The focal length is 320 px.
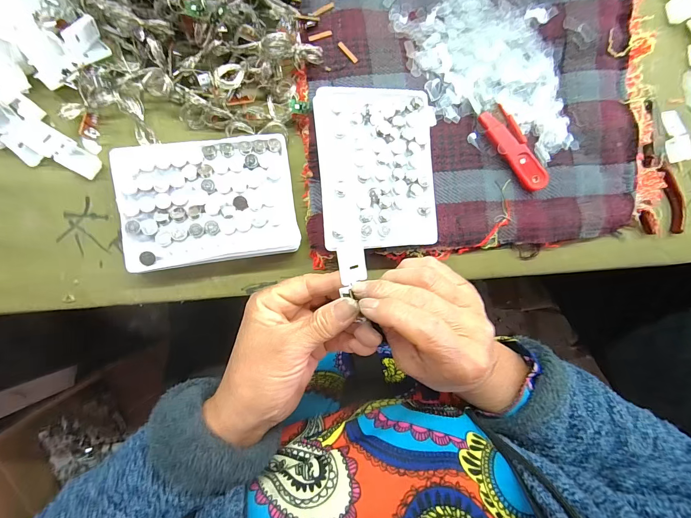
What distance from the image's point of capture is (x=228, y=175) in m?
0.254

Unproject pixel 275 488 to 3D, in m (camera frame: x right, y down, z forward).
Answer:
(-0.047, 0.156, 0.219)

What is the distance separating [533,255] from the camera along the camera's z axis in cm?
31.3

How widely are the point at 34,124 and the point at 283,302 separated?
0.772ft

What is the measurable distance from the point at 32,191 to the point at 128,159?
8.3 cm

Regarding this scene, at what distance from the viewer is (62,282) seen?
24.7 centimetres

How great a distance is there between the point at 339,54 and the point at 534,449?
0.367 m

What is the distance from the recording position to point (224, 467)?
0.202m

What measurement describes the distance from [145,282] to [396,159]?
0.228 m

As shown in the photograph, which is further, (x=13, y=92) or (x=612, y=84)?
(x=612, y=84)

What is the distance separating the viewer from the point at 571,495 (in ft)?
0.614

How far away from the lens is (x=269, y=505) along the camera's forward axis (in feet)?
0.689

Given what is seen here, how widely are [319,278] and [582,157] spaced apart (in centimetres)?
28.4

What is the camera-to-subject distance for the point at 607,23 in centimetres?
30.0

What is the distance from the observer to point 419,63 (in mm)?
291

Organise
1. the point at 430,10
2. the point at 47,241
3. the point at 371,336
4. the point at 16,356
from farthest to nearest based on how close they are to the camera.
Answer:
the point at 16,356
the point at 430,10
the point at 47,241
the point at 371,336

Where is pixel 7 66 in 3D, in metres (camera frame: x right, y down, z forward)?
(-0.244, -0.139, 0.233)

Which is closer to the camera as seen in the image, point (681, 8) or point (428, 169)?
point (428, 169)

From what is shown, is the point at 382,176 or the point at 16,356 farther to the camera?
the point at 16,356

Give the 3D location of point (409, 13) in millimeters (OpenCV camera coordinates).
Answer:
(59, -225, 295)

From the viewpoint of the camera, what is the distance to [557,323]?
106.6 cm

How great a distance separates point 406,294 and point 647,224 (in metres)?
0.310

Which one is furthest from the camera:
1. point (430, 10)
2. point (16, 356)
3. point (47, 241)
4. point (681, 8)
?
point (16, 356)
